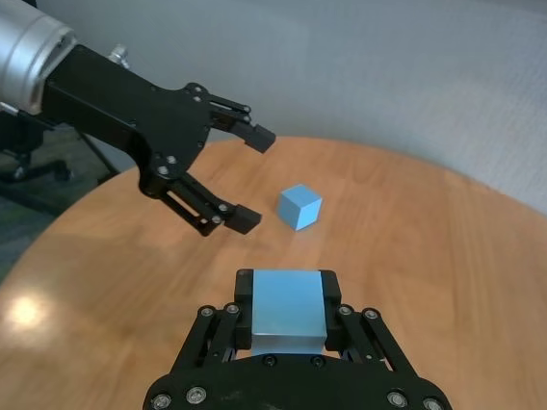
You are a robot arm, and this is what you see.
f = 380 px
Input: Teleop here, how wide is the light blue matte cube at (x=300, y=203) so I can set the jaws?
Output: Roughly 4.6cm.
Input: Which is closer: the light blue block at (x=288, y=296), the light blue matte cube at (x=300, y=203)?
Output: The light blue block sits closer.
